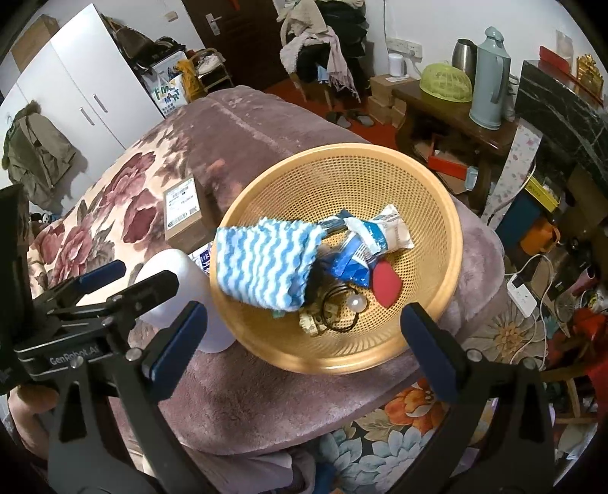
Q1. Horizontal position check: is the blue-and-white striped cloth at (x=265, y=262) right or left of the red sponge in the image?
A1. left

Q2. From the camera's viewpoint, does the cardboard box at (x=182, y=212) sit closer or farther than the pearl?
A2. farther

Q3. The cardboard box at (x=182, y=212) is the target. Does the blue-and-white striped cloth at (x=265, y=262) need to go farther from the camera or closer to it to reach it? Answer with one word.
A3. farther

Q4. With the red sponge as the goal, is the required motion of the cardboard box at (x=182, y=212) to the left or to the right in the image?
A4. right

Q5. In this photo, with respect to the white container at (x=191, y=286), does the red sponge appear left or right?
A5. right

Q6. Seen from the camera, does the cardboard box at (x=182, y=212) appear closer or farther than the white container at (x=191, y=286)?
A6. farther

